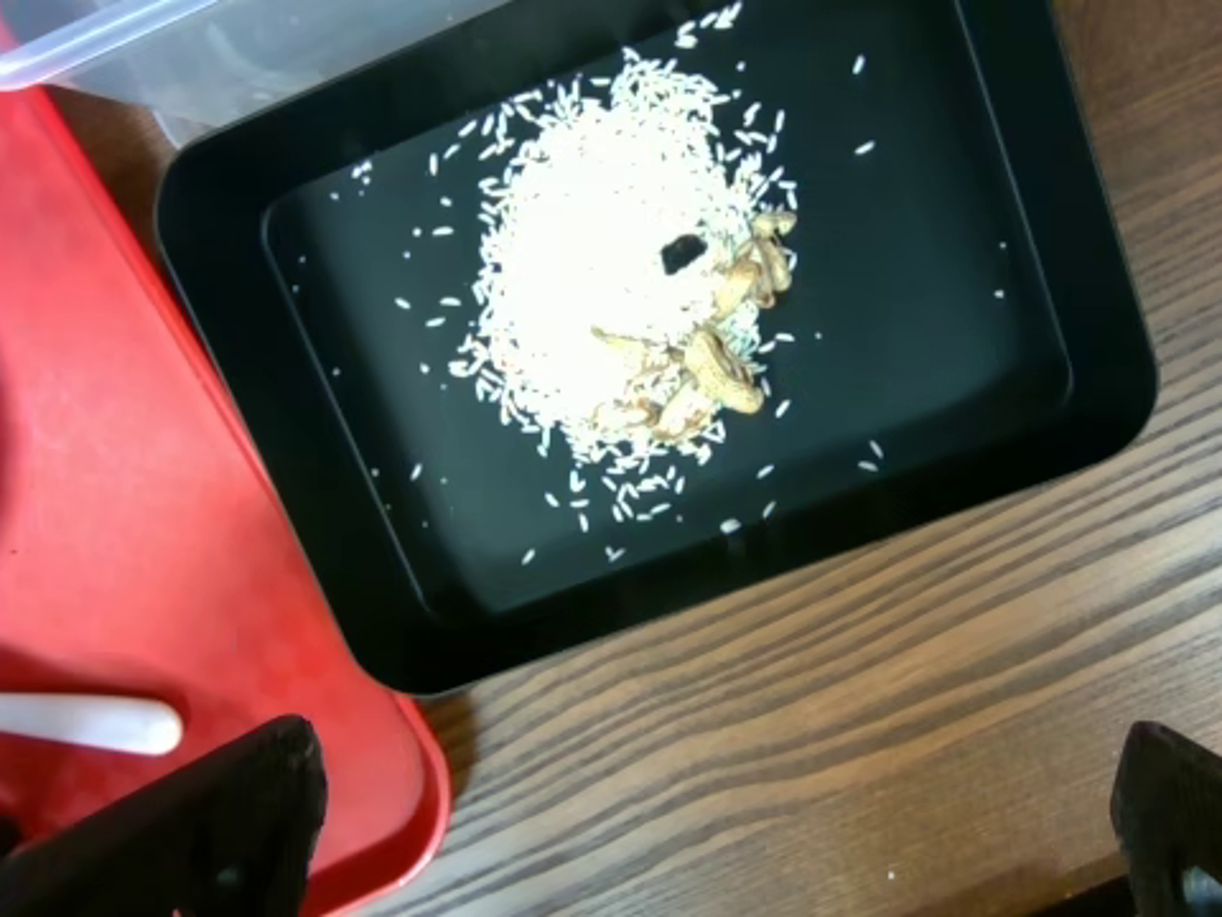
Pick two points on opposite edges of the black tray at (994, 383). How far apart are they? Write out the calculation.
Actual size: about 26.9 cm
Edges: (251, 426), (1082, 134)
Size in the image = sqrt((1082 - 251)^2 + (426 - 134)^2) = 881 px
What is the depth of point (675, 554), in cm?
29.8
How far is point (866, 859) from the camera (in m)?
0.319
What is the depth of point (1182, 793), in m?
0.081
